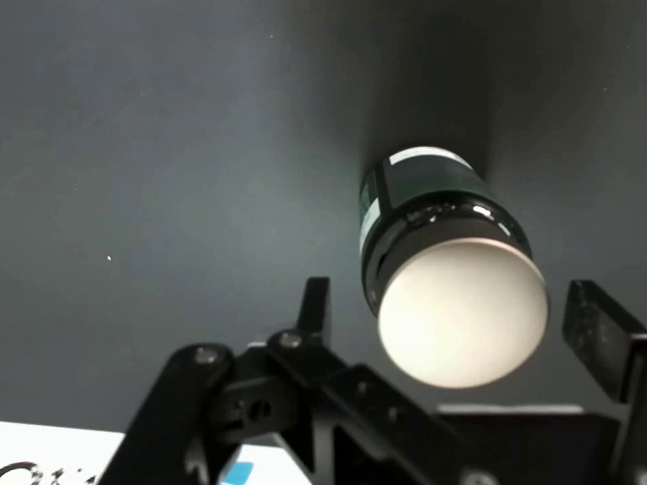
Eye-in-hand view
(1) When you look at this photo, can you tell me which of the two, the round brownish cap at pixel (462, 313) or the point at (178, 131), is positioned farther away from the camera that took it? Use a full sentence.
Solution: Of the round brownish cap at pixel (462, 313) and the point at (178, 131), the camera is farther from the point at (178, 131).
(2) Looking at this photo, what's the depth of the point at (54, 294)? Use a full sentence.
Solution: The distance from the camera to the point at (54, 294) is 29.5 centimetres.
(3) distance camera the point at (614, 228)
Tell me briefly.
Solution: The point at (614, 228) sits 26.1 centimetres from the camera.
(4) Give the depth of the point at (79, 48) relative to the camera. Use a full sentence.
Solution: The estimated depth of the point at (79, 48) from the camera is 24.0 centimetres.
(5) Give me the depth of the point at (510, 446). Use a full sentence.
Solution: In camera coordinates, the point at (510, 446) has a depth of 8.5 centimetres.
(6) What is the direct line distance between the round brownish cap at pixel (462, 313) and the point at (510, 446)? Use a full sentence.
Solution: A string stretched from the round brownish cap at pixel (462, 313) to the point at (510, 446) would measure 7.0 centimetres.
